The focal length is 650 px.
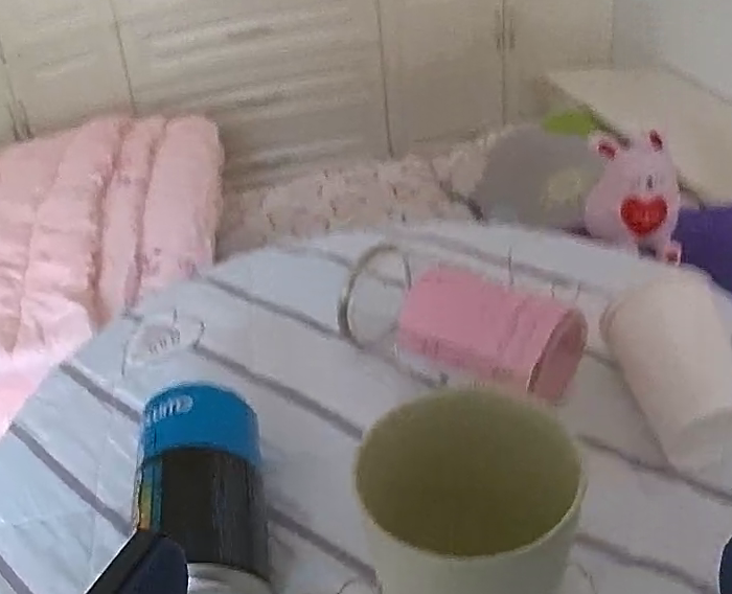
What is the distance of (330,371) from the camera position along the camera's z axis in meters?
0.392

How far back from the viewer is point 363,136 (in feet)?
6.649

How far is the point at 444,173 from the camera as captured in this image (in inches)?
60.75

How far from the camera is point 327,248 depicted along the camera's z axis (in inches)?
20.14

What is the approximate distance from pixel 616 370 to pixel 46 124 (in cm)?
194.6

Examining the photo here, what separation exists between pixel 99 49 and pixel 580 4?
1498 mm

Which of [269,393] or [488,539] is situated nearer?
[488,539]

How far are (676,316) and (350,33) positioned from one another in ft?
5.722

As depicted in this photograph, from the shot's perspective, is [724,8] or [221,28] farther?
[221,28]

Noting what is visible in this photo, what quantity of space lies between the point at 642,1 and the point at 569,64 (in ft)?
1.148

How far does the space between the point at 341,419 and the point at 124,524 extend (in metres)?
0.135

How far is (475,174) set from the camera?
57.73 inches

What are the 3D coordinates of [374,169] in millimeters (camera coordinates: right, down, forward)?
(19, -320, 1608)

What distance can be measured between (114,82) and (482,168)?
1146 millimetres

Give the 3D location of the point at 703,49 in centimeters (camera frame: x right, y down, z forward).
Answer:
(87.2, -68.2, 146.3)

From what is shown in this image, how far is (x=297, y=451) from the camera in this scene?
0.343 m

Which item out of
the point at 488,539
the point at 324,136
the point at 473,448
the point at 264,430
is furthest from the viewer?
the point at 324,136

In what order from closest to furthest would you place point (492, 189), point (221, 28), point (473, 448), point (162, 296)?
point (473, 448), point (162, 296), point (492, 189), point (221, 28)

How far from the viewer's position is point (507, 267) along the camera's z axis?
1.519 feet

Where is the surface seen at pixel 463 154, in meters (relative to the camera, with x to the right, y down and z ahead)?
(0.240, -0.361, 1.588)

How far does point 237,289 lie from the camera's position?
477 mm

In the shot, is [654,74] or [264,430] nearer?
[264,430]

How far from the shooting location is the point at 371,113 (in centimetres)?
199.1
